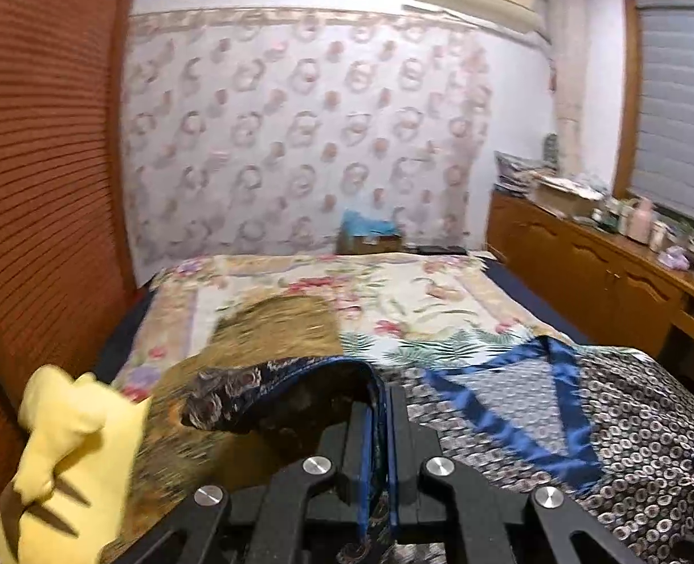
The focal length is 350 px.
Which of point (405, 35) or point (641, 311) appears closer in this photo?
point (641, 311)

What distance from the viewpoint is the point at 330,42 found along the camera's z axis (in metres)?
1.664

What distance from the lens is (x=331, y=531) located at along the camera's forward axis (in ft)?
0.192

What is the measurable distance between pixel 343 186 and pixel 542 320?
4.476ft

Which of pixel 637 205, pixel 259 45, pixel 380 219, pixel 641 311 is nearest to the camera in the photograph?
pixel 641 311

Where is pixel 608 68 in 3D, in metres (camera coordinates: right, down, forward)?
(1.546, -1.380, 1.412)

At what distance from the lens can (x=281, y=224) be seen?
2021 millimetres

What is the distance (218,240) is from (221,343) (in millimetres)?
1810

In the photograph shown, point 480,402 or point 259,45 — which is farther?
point 259,45

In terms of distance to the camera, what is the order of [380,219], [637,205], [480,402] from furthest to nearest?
1. [380,219]
2. [637,205]
3. [480,402]

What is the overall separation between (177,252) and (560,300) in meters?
2.187

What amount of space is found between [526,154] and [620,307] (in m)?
1.380

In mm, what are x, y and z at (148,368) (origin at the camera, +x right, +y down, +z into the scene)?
(-446, 181, 680)

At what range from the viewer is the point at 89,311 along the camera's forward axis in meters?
0.766

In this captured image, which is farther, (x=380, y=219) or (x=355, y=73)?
(x=380, y=219)

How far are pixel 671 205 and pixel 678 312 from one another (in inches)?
29.00

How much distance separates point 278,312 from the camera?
33.9cm

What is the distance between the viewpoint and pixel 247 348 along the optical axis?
0.300m

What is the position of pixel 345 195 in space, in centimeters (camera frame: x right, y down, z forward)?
(-1.7, -51.2, 204.3)

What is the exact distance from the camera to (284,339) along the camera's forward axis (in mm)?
307

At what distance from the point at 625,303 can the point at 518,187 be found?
1.053m

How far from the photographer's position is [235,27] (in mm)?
1516

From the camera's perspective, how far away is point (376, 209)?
82.76 inches
